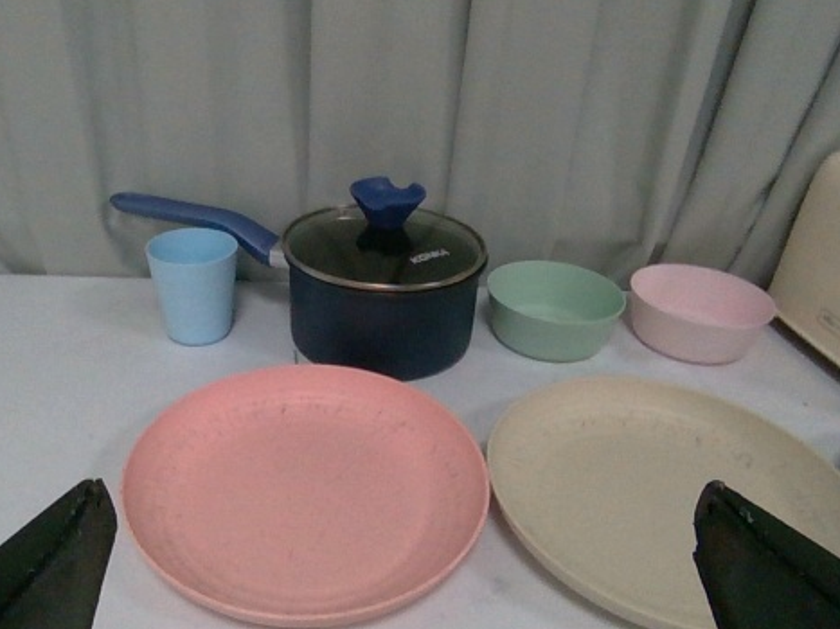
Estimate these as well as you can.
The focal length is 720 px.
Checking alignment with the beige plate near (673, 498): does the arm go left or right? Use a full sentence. From the hand's current position, the beige plate near (673, 498) is to the right.
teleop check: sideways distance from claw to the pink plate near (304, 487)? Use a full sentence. In the left-right direction, the pink plate near (304, 487) is displaced from the claw by 2.0 cm left.
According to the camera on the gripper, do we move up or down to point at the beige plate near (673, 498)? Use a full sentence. Going by the hand-eye camera, the hand must shift toward the beige plate near (673, 498) down.
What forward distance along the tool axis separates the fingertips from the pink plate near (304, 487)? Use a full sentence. For the fingertips to be even with the pink plate near (304, 487), the arm must advance 27.8 cm.
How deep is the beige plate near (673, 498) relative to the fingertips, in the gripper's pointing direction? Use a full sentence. Along where the gripper points, the separation between its tips and the beige plate near (673, 498) is 27.0 cm.
